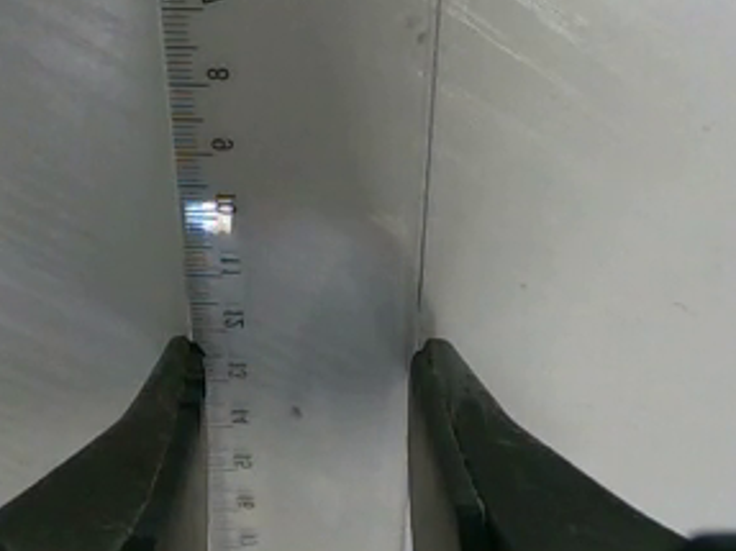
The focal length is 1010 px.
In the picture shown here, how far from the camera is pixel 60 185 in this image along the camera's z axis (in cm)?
13.1

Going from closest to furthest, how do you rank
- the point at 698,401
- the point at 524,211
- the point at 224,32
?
the point at 224,32, the point at 524,211, the point at 698,401

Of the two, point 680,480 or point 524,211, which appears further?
point 680,480

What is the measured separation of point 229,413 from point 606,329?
5.9cm

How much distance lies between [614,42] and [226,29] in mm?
48

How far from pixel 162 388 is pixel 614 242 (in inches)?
2.59

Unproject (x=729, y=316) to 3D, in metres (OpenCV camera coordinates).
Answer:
(0.054, 0.006, 0.154)

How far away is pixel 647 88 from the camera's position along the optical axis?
129mm

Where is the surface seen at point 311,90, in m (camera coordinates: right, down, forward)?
(-0.007, -0.023, 0.124)

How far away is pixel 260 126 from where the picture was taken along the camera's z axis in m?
0.126

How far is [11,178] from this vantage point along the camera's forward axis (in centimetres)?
13.0

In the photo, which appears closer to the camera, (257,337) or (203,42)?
(203,42)

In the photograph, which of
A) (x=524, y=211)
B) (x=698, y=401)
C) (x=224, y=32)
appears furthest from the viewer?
(x=698, y=401)

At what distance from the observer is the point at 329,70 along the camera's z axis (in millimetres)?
122

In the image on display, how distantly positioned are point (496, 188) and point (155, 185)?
4.6 cm

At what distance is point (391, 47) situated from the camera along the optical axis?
12.1 cm

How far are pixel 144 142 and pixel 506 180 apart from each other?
0.158 ft

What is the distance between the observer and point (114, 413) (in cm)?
15.7

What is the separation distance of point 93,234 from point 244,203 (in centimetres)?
2.2

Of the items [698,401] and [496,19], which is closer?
[496,19]

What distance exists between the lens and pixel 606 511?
0.086m

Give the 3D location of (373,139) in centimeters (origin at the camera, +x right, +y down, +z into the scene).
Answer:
(0.1, -1.7, 12.9)

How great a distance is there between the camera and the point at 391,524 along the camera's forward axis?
17.5 centimetres
